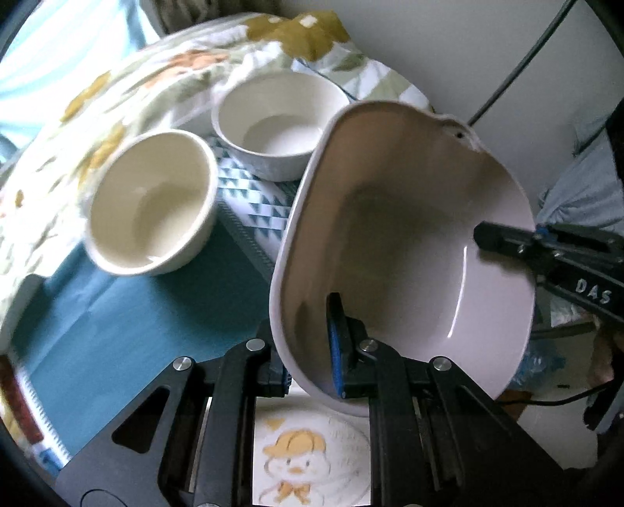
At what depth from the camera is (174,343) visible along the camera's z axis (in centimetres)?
15.7

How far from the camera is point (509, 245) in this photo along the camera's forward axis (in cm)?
11.0

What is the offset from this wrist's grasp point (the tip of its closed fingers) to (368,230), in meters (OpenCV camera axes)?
(0.037, -0.040, 0.025)

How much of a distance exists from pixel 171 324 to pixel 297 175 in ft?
0.536

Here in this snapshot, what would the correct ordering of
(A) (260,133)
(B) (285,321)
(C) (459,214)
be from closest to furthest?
1. (B) (285,321)
2. (C) (459,214)
3. (A) (260,133)

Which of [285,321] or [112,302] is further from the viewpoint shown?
[112,302]

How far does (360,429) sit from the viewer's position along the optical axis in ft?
0.425

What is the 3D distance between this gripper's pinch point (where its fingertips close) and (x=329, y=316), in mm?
33

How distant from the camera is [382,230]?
6.16 inches

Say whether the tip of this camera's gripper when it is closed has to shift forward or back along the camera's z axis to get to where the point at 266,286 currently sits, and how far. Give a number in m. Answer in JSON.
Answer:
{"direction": "forward", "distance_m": 0.052}

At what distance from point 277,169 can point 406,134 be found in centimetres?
9.7

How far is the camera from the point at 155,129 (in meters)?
0.393

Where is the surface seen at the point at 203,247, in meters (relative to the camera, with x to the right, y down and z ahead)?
(-0.091, 0.008, 0.187)

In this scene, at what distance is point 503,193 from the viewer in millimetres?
118

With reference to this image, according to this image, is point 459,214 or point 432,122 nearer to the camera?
point 432,122

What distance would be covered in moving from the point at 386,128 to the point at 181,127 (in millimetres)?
184

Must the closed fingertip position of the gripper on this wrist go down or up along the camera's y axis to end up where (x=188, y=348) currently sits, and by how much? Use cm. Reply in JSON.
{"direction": "down", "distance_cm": 5.3}

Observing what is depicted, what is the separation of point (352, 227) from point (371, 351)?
93 mm

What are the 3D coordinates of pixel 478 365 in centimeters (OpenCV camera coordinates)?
(9.9, 7.6, 10.2)

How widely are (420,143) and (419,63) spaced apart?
0.741 metres

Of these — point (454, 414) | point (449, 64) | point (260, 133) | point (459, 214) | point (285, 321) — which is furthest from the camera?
point (449, 64)

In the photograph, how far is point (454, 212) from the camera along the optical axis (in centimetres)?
15.1

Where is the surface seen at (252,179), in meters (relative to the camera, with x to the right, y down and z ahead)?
(-0.055, -0.054, 0.212)

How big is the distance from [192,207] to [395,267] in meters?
0.164

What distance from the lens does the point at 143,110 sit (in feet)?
1.250

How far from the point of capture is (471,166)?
4.87 inches

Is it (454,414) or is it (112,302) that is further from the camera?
(112,302)
